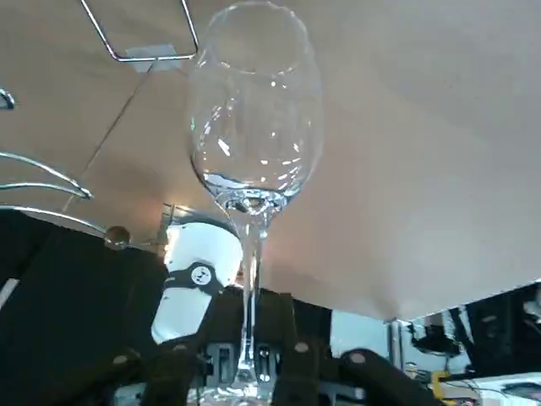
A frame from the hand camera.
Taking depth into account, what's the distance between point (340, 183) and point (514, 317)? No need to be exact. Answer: 1.62 meters
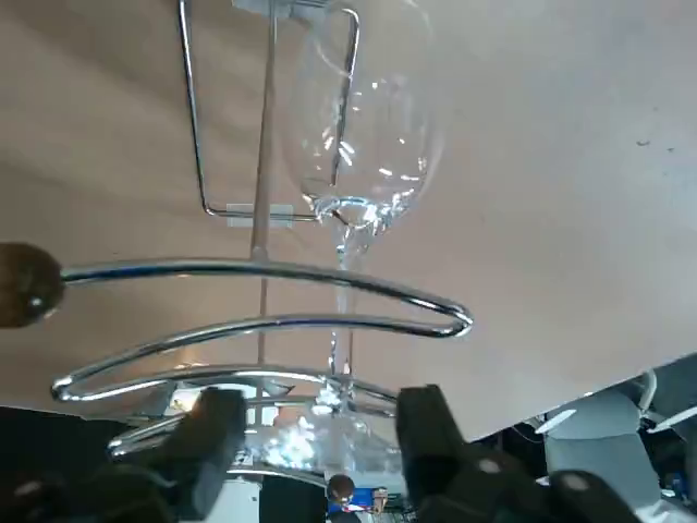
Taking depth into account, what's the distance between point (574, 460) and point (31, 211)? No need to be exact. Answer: 1.77 meters
